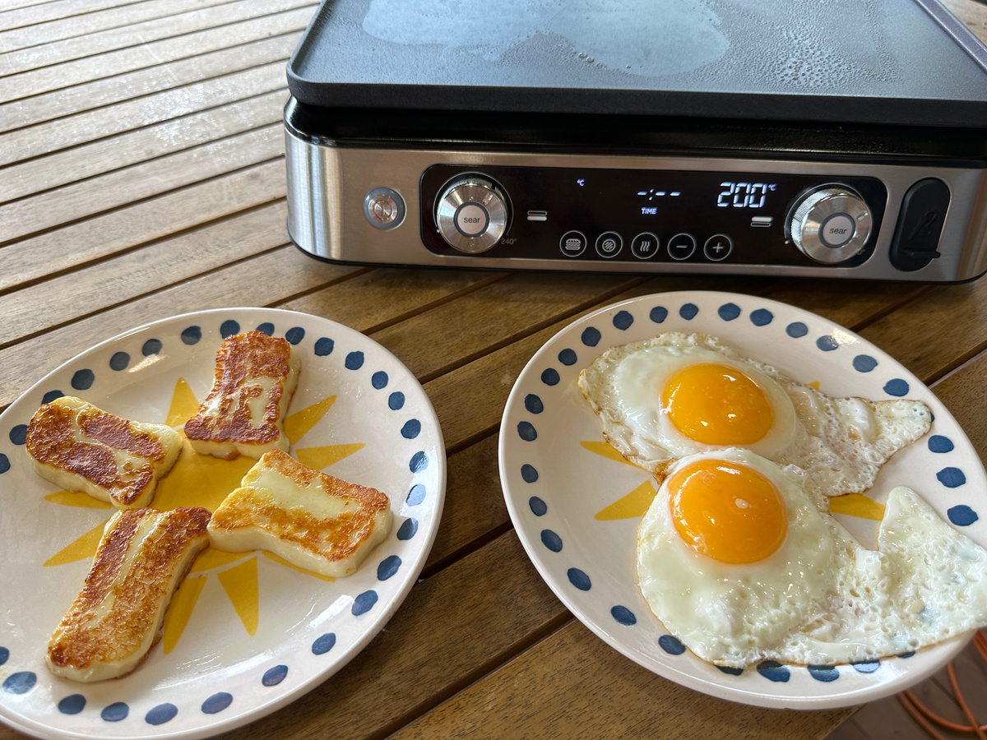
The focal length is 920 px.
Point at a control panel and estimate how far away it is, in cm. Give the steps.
Pixel: (651, 215)
Edge pixels: (423, 211), (880, 219)
Apparent size = √((880 - 423)² + (219 - 211)²) = 457 px
Actual size ≈ 21.4 cm
Distance = focal length × actual size / apparent size = 920 × 21.4 / 457 = 43.1 cm
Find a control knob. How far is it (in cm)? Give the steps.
Pixel: (830, 224)
Edge pixels: (791, 236), (869, 213)
Apparent size = √((869 - 791)² + (236 - 213)²) = 81 px
Actual size ≈ 3.7 cm
Distance = focal length × actual size / apparent size = 920 × 3.7 / 81 = 42.0 cm
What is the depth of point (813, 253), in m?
0.434
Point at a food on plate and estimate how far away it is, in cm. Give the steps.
Pixel: (739, 411)
Edge pixels: (578, 379), (913, 441)
Apparent size = √((913 - 578)² + (441 - 379)²) = 341 px
Actual size ≈ 15.2 cm
Distance = focal length × actual size / apparent size = 920 × 15.2 / 341 = 41.0 cm
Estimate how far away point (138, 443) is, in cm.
38.3
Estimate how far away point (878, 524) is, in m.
0.374
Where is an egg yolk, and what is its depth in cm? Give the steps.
Pixel: (727, 511)
Edge pixels: (668, 479), (783, 539)
Apparent size = √((783 - 668)² + (539 - 479)²) = 130 px
Actual size ≈ 5.2 cm
Distance = focal length × actual size / apparent size = 920 × 5.2 / 130 = 36.8 cm
